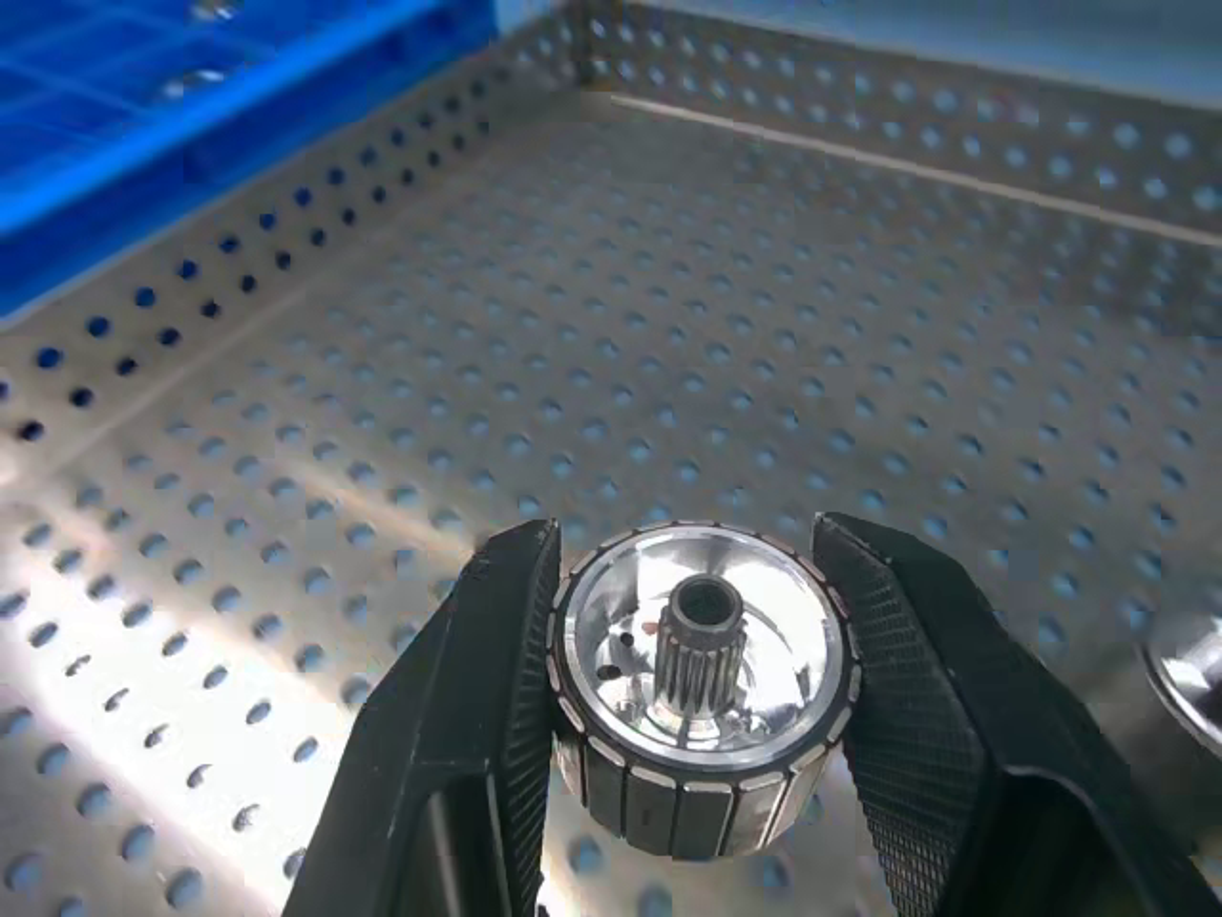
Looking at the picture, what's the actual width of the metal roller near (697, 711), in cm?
3.1
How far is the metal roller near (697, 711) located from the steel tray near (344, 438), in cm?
17.9
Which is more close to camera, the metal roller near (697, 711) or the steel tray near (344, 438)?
metal roller
